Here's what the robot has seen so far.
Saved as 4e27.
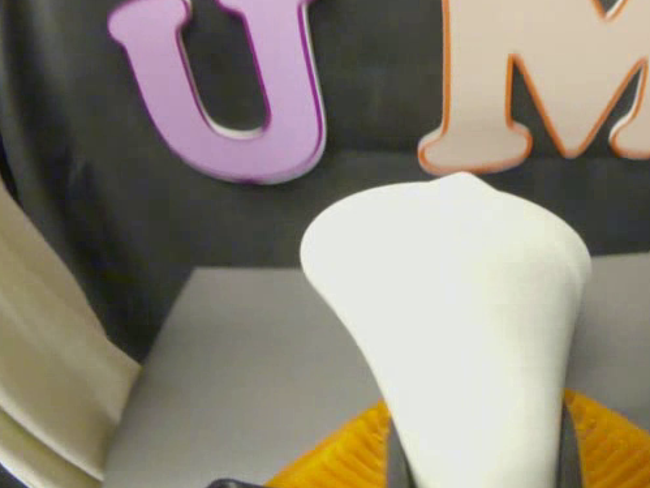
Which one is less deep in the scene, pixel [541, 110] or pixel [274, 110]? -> pixel [541, 110]
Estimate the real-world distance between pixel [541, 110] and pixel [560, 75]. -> 4.3 cm
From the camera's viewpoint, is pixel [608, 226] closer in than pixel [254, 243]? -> yes
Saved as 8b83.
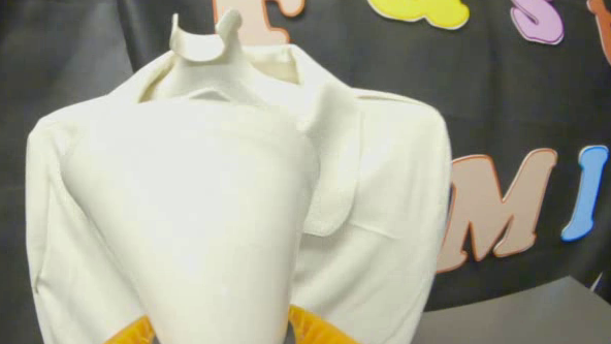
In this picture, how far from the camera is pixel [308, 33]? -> 60.7 cm
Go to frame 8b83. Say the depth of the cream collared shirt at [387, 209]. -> 26.5 cm
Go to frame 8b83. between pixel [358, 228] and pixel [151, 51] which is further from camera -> pixel [151, 51]
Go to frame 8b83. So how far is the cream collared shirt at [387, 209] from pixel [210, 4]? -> 59.9 cm
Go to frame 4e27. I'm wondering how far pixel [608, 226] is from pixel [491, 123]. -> 20.1 cm
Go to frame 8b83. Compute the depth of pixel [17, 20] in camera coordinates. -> 33.8 cm
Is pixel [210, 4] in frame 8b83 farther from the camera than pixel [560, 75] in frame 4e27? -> yes
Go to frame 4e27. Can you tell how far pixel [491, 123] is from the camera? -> 34.7 cm
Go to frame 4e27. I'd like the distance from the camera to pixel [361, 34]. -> 32.4 cm
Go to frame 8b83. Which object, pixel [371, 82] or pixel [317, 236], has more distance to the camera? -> pixel [371, 82]
